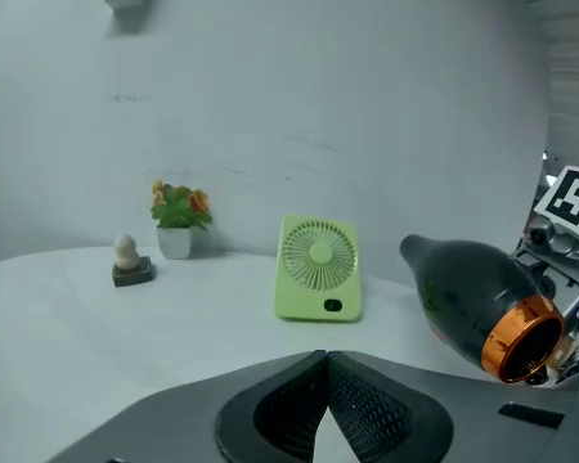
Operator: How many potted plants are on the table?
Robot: One
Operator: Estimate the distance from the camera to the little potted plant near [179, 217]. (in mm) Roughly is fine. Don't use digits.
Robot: Three hundred thirty-seven millimetres
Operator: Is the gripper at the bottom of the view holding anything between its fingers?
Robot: No, nothing visible
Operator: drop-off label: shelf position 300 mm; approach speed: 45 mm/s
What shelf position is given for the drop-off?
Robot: The drop-off shelf position is 300 mm.
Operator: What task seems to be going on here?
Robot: Unclear, perhaps handling tabletop items
